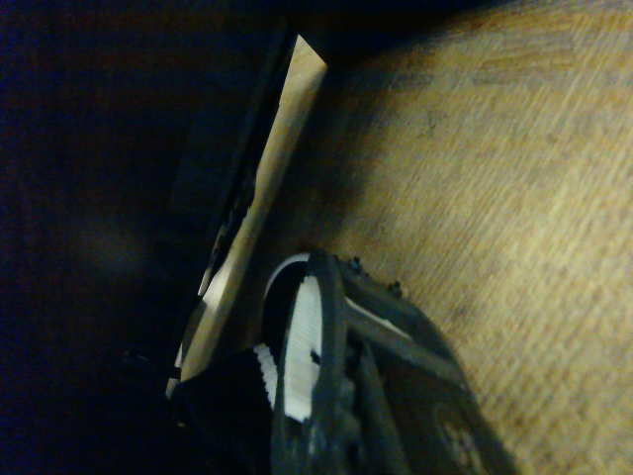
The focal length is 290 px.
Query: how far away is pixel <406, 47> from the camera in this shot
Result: about 151 mm
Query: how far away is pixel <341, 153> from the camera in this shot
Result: about 177 mm
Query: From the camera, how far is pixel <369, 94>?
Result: about 171 mm
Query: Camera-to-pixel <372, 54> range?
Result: about 187 mm
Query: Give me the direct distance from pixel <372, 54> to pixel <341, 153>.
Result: about 72 mm
